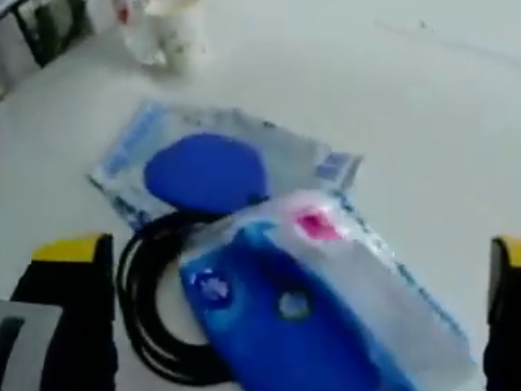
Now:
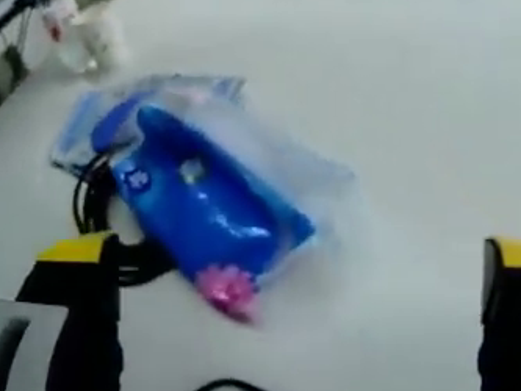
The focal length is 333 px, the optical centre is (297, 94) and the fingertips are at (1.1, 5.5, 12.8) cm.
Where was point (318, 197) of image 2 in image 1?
[440, 379]
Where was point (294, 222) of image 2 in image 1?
out of view
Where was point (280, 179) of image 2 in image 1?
[404, 350]
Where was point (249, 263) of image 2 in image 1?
out of view
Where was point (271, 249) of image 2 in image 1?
out of view
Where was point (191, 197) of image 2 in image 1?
[284, 336]
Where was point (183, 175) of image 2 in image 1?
[281, 309]
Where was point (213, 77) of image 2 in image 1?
[317, 143]
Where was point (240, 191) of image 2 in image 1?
[348, 346]
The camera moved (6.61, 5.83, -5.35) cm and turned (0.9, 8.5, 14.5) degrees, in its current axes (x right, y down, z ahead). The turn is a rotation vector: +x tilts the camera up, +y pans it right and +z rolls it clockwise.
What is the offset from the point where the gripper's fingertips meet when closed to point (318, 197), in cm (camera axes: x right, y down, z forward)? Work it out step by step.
Same point in image 1: (440, 379)
Lens distortion: too large to triangulate
Estimated depth ~ 16.1 cm
Right of the camera ~ 1.0 cm
Down from the camera ~ 5.2 cm
From the fingertips = (right, down, depth) - fingertips = (1.0, 5.2, 16.1) - (1.1, 5.5, 12.8) = (-0.1, -0.3, 3.3) cm
Is that point where the fingertips would close? no
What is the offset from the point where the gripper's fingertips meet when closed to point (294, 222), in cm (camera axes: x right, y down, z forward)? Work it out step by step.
Same point in image 1: out of view, so can't triangulate
Estimated depth ~ 15.4 cm
Right of the camera ~ -0.1 cm
Down from the camera ~ 6.3 cm
From the fingertips = (right, down, depth) - fingertips = (-0.1, 6.3, 15.4) - (1.1, 5.5, 12.8) = (-1.2, 0.8, 2.6) cm
Is that point where the fingertips would close? no
